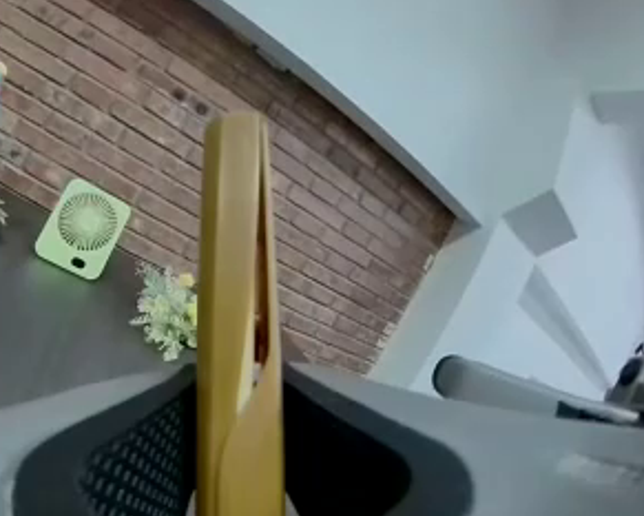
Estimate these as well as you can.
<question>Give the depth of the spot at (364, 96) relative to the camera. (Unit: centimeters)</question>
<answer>87.7 cm</answer>
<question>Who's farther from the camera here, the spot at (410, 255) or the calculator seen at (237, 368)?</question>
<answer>the spot at (410, 255)</answer>
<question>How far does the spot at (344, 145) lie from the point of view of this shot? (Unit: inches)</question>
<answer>40.9 in</answer>
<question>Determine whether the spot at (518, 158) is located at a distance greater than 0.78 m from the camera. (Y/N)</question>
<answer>Y</answer>
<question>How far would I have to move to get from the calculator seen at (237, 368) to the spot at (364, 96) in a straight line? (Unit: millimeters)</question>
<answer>934 mm</answer>
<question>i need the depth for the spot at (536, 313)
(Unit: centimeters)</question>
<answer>199.6 cm</answer>
